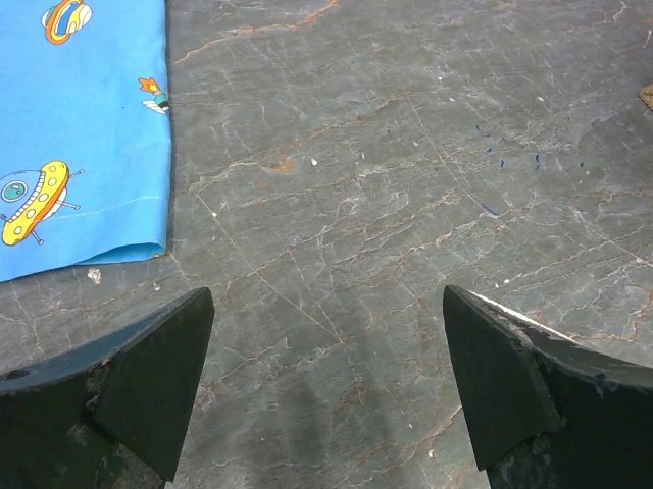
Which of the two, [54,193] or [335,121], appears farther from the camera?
[335,121]

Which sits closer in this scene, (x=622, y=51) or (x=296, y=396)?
(x=296, y=396)

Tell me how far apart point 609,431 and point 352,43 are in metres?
0.330

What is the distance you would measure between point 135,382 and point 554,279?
0.726ft

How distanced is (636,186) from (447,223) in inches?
5.58

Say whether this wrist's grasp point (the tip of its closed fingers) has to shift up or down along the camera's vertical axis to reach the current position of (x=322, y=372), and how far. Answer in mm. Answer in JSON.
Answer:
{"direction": "down", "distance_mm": 44}

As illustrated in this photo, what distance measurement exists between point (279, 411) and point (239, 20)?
0.307 metres

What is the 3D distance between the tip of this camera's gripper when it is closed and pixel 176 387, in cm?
6.0

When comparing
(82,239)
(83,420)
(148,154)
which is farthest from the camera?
(148,154)

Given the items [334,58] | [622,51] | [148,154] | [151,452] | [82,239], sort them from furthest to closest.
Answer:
[622,51] → [334,58] → [148,154] → [82,239] → [151,452]

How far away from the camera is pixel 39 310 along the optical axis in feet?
0.654

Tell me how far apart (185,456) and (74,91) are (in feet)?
0.786

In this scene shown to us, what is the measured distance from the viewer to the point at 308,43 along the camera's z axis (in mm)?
322

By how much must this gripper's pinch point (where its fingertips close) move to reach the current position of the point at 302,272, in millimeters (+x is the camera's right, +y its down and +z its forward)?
(-14, -3, 71)

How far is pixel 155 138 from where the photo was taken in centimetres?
24.7

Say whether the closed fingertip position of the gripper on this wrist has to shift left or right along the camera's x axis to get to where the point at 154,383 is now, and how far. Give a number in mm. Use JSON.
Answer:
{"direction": "left", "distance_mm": 42}

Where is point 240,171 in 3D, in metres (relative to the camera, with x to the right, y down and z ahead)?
(-0.059, -0.046, 0.252)

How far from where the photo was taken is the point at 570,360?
0.081 metres

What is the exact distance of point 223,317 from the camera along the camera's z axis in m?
0.204

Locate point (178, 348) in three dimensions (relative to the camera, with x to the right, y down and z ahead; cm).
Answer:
(-4.5, 3.0, 11.4)

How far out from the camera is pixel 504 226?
0.802 feet

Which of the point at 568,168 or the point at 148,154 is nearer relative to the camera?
the point at 148,154

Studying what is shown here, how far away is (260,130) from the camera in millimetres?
270

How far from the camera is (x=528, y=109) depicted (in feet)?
0.984

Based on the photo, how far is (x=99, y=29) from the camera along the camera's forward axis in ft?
0.959

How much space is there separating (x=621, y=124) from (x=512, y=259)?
0.543 feet

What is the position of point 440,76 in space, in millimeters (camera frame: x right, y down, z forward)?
(85, -131, 312)
